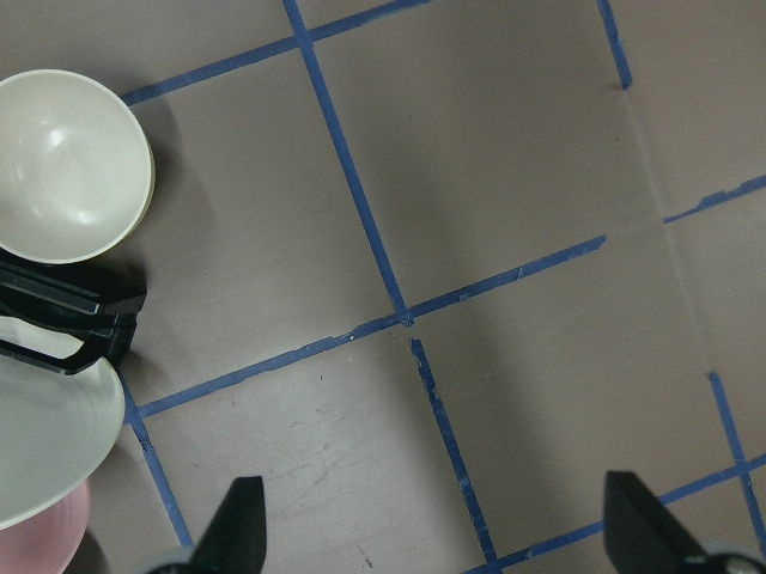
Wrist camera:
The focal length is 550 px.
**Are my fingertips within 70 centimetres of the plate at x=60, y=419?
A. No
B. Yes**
B

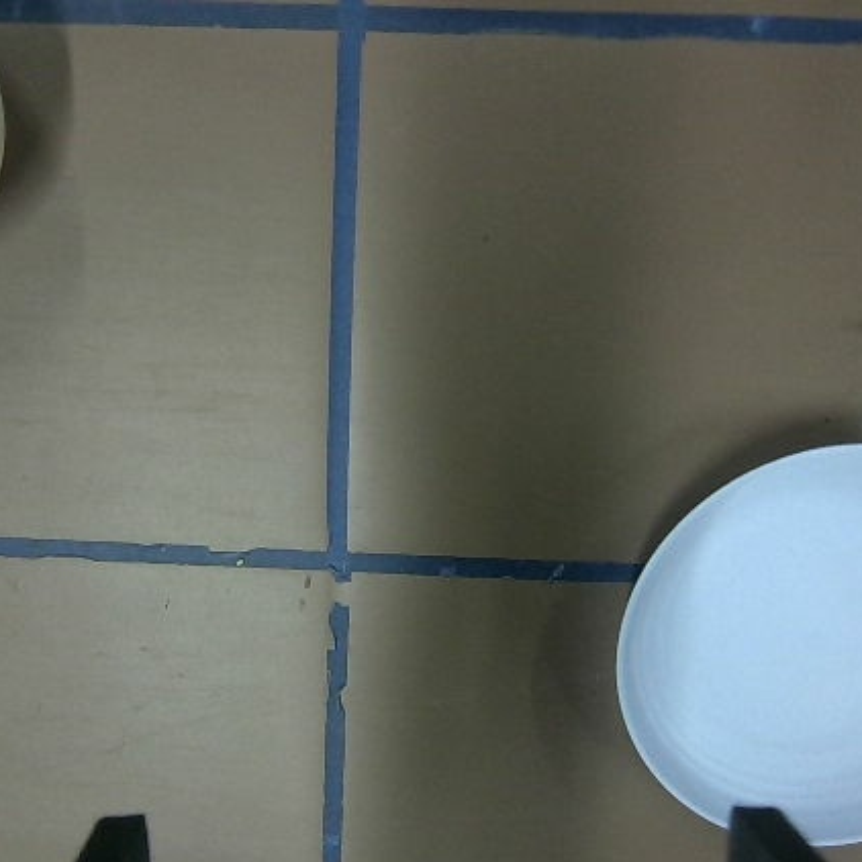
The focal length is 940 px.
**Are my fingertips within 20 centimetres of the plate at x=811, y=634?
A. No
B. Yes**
A

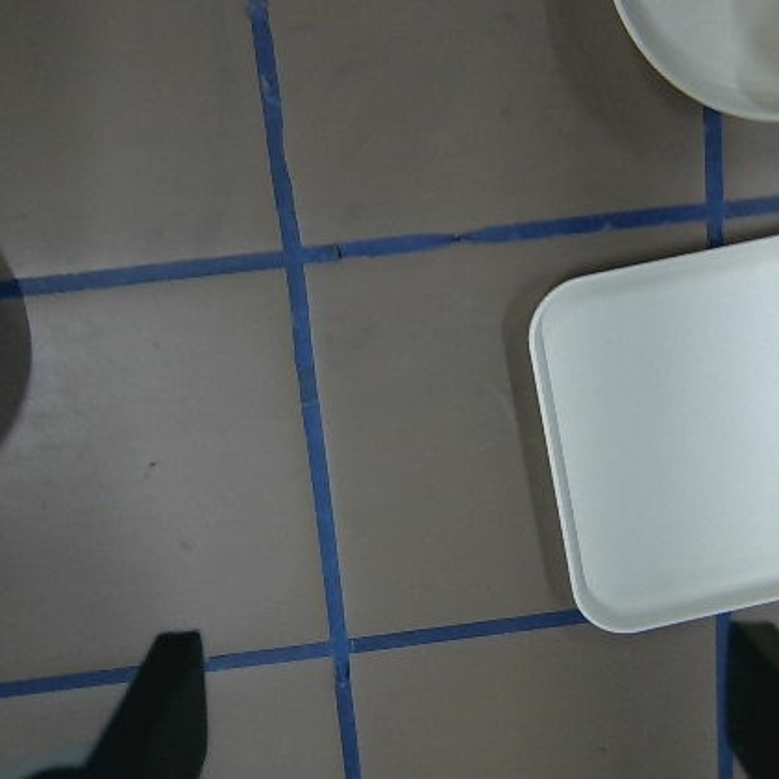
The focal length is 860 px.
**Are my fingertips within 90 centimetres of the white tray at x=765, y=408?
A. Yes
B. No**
A

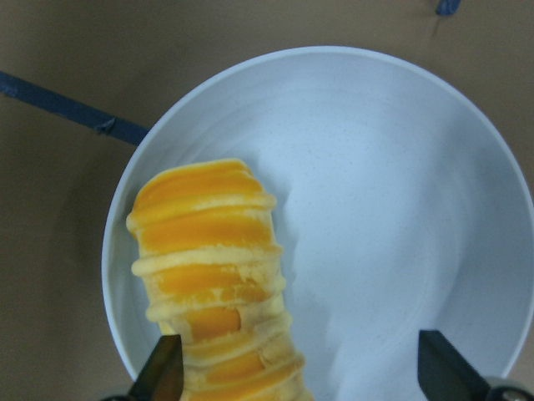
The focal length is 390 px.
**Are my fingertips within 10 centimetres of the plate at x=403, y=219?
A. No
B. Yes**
B

